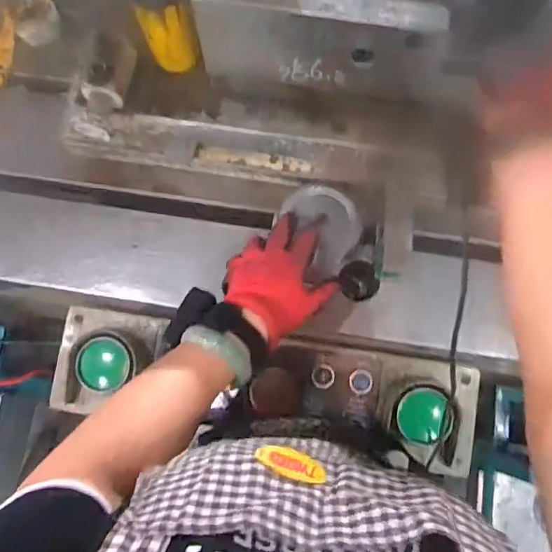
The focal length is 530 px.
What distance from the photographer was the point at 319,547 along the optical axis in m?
0.285

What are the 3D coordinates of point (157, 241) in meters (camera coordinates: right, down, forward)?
(-0.151, -0.044, 0.671)

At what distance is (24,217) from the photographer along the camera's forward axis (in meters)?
0.675

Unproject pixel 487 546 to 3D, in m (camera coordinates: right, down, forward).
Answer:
(0.117, 0.149, 0.290)

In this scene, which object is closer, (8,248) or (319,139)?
(319,139)

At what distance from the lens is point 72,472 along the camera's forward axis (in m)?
0.373

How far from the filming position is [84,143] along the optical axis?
0.668 m

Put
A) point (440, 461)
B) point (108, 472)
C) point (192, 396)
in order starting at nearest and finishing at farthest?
point (108, 472), point (192, 396), point (440, 461)

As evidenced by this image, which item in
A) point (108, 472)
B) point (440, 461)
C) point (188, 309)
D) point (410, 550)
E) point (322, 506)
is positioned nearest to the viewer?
point (410, 550)

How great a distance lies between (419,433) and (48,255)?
20.57 inches

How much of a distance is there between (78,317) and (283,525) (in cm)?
51.5

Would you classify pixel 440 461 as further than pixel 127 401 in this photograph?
Yes

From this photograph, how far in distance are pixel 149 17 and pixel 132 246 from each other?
0.903 ft

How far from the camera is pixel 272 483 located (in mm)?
317

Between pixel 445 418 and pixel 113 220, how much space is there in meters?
0.489

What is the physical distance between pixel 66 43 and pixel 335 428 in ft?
2.134

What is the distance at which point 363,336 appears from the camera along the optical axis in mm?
680

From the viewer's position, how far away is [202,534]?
0.269 meters

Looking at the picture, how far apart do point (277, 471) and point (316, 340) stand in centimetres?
35.6

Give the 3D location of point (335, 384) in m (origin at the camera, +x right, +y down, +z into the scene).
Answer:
(0.076, 0.140, 0.679)

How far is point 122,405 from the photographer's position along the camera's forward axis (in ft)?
1.335

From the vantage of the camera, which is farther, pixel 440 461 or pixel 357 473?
pixel 440 461

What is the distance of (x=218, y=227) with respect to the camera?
66.8 centimetres
